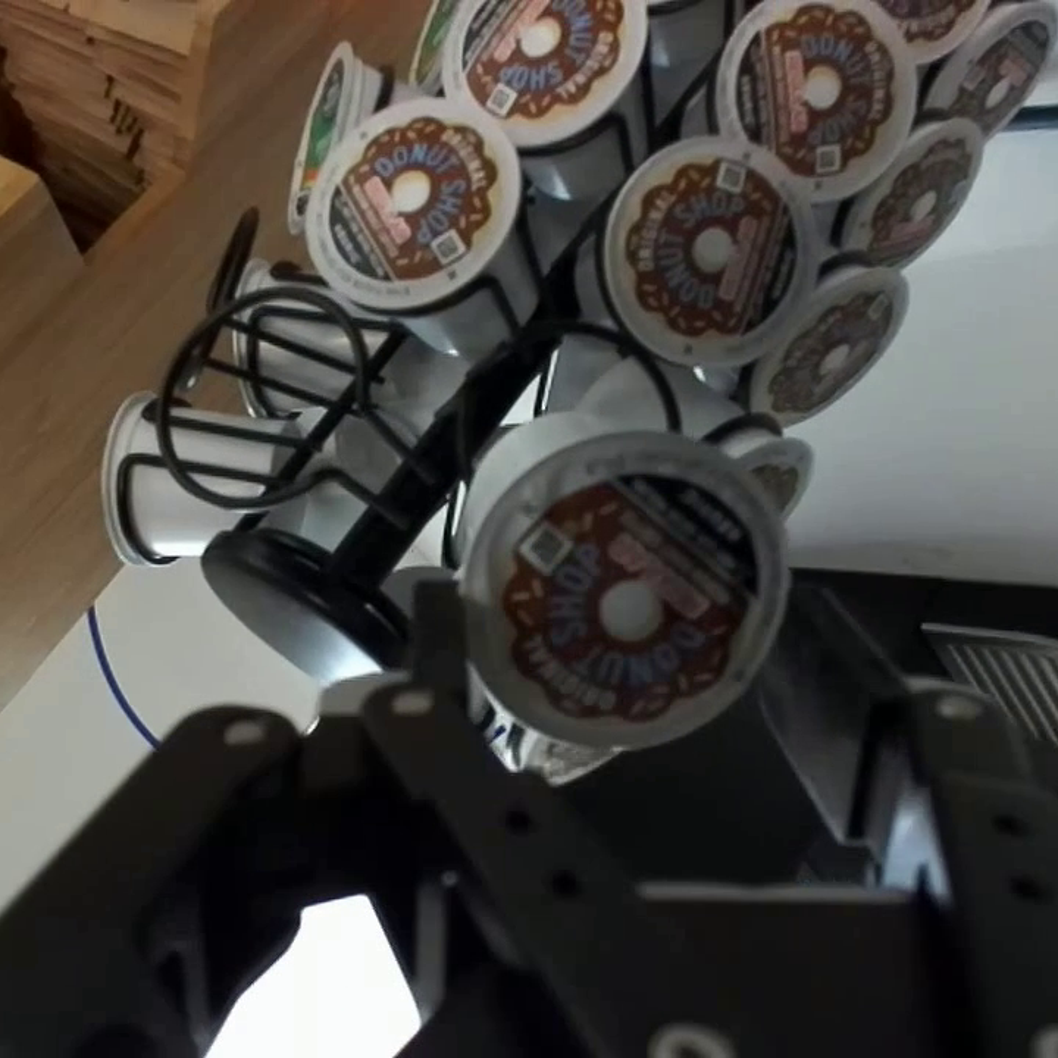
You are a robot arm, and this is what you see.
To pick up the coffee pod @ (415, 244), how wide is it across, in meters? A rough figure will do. Probably around 0.05 m.
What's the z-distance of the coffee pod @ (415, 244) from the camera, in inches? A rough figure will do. It's roughly 9 in from the lens.
